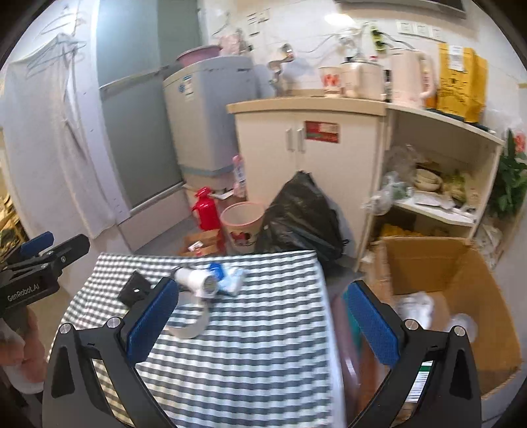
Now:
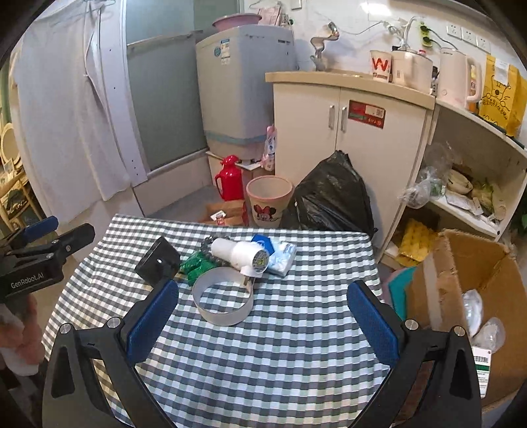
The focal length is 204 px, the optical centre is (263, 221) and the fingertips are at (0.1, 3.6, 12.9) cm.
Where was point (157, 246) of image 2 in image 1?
[132, 278]
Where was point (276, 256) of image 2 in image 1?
[226, 280]
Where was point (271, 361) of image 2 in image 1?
[223, 366]
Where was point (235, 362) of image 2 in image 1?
[196, 367]
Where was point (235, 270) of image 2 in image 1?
[193, 294]
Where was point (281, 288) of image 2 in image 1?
[233, 306]
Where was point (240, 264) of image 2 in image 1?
[194, 288]
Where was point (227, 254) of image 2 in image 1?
[185, 281]
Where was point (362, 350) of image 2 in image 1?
[303, 355]
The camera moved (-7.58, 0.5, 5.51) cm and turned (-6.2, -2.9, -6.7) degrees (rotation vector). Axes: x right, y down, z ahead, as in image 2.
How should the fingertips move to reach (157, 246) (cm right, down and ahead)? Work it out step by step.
Match in image 1: (132, 278)
Lens distortion: too large to triangulate
Estimated depth ≈ 27.8 cm
Right of the camera ≈ -16.0 cm
Down from the camera ≈ 3.8 cm
Offset = (right, down, depth) - fingertips = (-16.0, 3.8, 27.8) - (0.1, 3.6, 12.9) = (-16.1, 0.2, 14.9) cm
If I closed now, would that point be between the fingertips? no
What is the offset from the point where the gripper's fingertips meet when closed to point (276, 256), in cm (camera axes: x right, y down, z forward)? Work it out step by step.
Match in image 1: (226, 280)
Lens distortion: small
With the camera's turn undone = (226, 280) rotated by (6.2, 2.9, 6.7) degrees = (232, 252)
Parallax in x = 232 - 276 = -44 px
Pixels from centre = 232 - 263 = -31 px
Depth = (focal length · move right - pixels from centre · move ahead) / parallax = (204 · (-7.58) - (-31) · 5.51) / (-44) = (-1546.32 - (-170.81)) / (-44) = -1375.51 / (-44) = 31.3 cm
Right of the camera ≈ 2.0 cm
Down from the camera ≈ 5.6 cm
Offset = (right, down, depth) - fingertips = (2.0, 5.6, 31.3) - (0.1, 3.6, 12.9) = (1.9, 2.0, 18.4) cm
If I closed now, would that point be between the fingertips? no
